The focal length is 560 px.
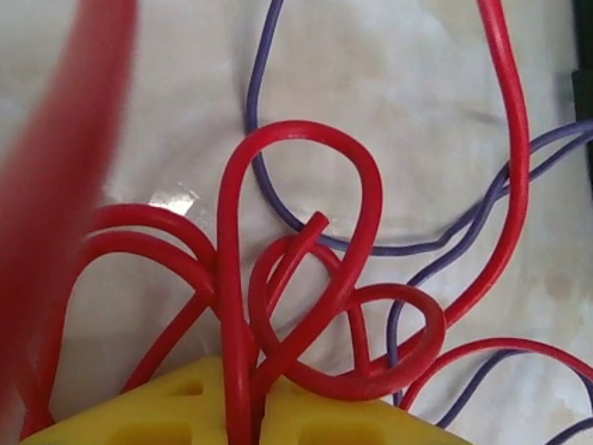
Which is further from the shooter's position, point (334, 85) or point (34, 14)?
point (334, 85)

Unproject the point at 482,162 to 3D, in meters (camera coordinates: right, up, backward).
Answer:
(0.041, 0.014, -0.128)

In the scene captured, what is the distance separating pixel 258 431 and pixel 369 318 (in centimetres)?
4.9

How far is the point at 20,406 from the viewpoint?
82 millimetres

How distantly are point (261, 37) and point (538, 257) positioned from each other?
92 millimetres

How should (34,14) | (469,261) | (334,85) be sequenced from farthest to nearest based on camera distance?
(469,261) > (334,85) > (34,14)

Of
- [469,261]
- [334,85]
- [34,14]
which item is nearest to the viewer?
[34,14]

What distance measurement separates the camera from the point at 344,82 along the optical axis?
4.12 inches

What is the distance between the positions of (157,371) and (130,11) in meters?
0.057

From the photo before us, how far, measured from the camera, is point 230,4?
0.090 m

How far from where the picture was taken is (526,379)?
0.147 m

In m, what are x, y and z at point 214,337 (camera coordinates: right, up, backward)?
(-0.014, -0.020, -0.095)

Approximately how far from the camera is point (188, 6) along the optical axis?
86 mm

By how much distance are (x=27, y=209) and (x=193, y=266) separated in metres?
0.026

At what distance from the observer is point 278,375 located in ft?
0.254

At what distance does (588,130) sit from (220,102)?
9.6 centimetres

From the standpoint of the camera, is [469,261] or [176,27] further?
[469,261]

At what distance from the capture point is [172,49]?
0.085m

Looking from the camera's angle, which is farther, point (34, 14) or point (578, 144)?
point (578, 144)

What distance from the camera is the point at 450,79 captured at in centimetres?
12.0

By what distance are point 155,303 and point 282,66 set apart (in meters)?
0.046

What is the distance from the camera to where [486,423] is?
140 millimetres

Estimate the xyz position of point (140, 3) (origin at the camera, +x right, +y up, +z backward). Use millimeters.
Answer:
(-24, 34, -81)
